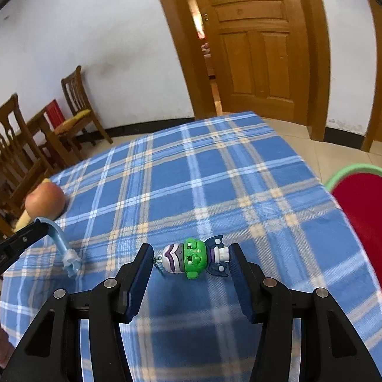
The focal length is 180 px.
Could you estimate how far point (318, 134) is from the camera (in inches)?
40.05

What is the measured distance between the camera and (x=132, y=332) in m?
0.115

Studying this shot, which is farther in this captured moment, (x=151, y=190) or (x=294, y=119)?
(x=294, y=119)

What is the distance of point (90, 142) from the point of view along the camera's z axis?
1868 millimetres

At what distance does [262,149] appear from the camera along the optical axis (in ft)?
0.790

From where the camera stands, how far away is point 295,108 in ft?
3.765

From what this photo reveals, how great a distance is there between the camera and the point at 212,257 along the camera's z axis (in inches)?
4.37

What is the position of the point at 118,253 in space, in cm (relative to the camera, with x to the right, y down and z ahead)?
(-7.9, 6.6, 17.7)

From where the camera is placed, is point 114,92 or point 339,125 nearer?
point 339,125

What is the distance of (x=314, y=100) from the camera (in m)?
0.916

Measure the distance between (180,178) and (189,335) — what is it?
0.593 feet

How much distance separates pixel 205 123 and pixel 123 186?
189mm

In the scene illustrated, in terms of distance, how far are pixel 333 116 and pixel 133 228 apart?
1.333 m

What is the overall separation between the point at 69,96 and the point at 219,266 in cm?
211.4

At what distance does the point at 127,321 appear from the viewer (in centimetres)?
6.0

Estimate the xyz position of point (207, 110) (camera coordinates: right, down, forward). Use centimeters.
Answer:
(12.9, -63.7, 133.4)

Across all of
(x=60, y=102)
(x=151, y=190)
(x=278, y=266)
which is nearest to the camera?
(x=278, y=266)
